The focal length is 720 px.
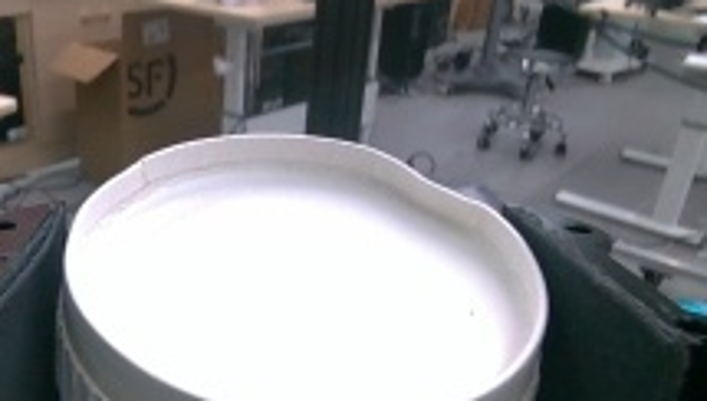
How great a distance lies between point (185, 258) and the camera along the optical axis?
0.088 m

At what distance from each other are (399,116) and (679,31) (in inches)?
60.45

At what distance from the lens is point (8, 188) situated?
247.5 cm

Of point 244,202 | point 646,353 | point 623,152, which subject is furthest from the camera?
point 623,152

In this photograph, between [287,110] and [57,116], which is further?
[57,116]

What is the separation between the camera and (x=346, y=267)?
0.093m

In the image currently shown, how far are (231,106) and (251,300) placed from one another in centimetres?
219.7

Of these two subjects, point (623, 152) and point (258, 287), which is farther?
point (623, 152)

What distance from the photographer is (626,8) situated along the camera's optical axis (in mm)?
2521

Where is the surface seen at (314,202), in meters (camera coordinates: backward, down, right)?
(-0.104, 0.000, -0.006)

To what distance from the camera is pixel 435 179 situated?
2.927m

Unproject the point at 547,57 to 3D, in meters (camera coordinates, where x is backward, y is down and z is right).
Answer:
(-3.344, -0.614, 0.814)

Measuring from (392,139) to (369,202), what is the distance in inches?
127.35

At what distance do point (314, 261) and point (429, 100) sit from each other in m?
3.942

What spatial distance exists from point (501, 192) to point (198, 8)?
54.97 inches

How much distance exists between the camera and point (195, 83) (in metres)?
2.573

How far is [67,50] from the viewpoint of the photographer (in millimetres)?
2414

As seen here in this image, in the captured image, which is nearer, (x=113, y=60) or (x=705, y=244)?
(x=113, y=60)

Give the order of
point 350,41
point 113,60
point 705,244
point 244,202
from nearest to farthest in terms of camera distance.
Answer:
point 244,202 < point 350,41 < point 113,60 < point 705,244

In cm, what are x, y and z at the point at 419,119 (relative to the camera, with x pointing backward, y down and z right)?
(-363.6, -38.9, 30.0)

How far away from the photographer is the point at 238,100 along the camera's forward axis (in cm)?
221.1

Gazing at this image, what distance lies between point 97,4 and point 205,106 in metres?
0.594

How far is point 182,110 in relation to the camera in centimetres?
256.6
